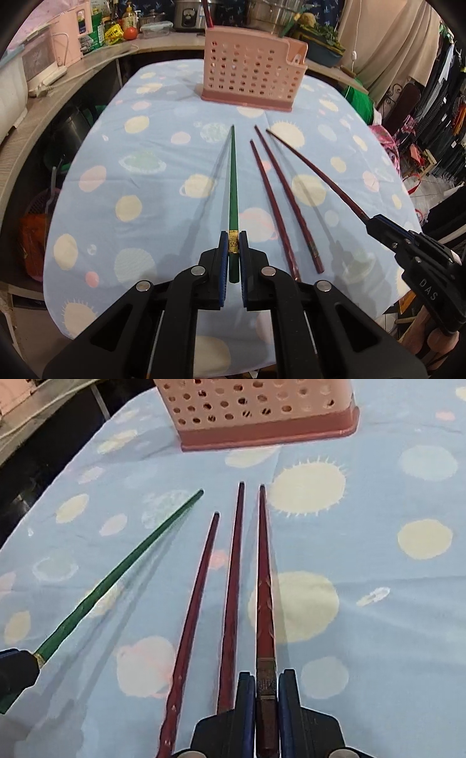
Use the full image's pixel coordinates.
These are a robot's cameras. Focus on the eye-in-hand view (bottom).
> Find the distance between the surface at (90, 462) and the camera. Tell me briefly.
Relative to the camera, the surface at (90, 462) sits at a depth of 474 millimeters.
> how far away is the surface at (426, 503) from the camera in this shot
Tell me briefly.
Looking through the camera, the surface at (426, 503) is about 239 millimeters away.
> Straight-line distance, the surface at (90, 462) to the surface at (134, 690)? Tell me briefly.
Measured in 3D, the distance from the surface at (90, 462) to the surface at (134, 690) is 356 millimeters.
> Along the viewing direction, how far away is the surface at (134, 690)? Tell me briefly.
The distance from the camera to the surface at (134, 690) is 217 millimeters.
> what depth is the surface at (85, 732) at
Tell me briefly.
Measured from the camera, the surface at (85, 732) is 207 millimeters away.
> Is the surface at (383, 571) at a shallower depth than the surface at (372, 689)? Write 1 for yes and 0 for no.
0
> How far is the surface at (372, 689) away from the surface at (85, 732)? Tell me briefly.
From the surface at (372, 689) to the surface at (85, 732) it is 166 millimeters.
